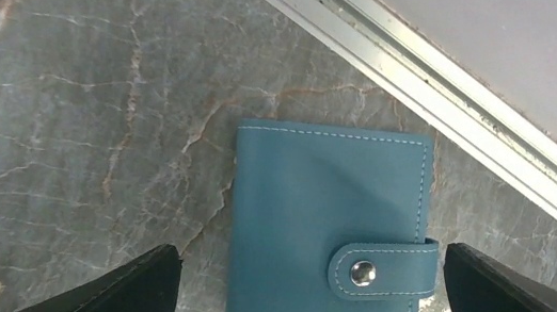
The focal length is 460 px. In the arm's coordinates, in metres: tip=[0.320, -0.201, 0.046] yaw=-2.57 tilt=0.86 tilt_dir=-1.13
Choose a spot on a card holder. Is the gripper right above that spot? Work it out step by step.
Card holder: at (324, 263)
Going straight down, the gripper lands at: (304, 246)
Offset right in the picture ≈ 0.007 m
Offset up in the picture ≈ -0.007 m
Picture right, in the arm's axes = (cos(yaw), sin(yaw)) = (cos(-2.57), sin(-2.57)) = (-0.841, -0.541)
Picture up, in the arm's axes = (-sin(yaw), cos(yaw)) = (0.541, -0.841)
Move = offset right × picture right + offset up × picture up = 0.007 × (-0.841, -0.541) + (-0.007) × (0.541, -0.841) = (-0.010, 0.002) m
Target = tip + move = (0.320, -0.201) + (-0.010, 0.002) = (0.310, -0.199) m
Length of the move = √((-0.010)² + 0.002²) = 0.010 m
Lined up (within 0.02 m)? 0.010 < 0.02, so yes
